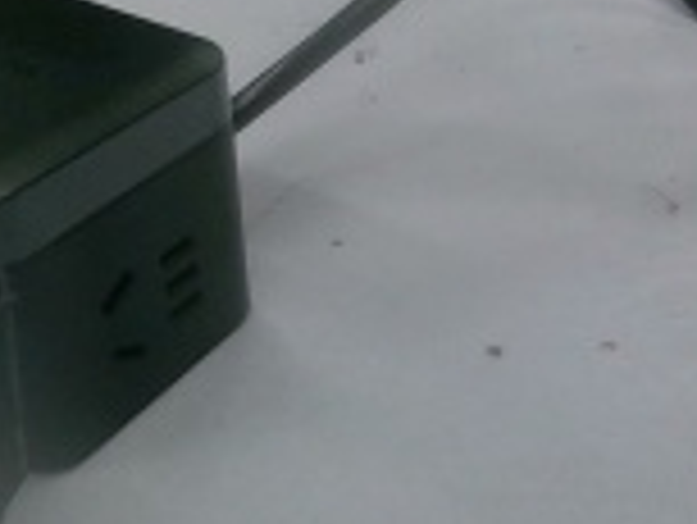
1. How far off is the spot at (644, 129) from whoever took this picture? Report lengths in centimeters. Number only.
25.1
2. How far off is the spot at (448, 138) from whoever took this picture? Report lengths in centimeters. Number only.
25.1
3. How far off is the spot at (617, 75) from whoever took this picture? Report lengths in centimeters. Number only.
27.3
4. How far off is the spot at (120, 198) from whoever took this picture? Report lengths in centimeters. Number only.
15.4
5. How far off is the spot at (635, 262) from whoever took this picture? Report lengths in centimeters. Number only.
21.2
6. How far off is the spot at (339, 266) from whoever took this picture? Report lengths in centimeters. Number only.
21.3
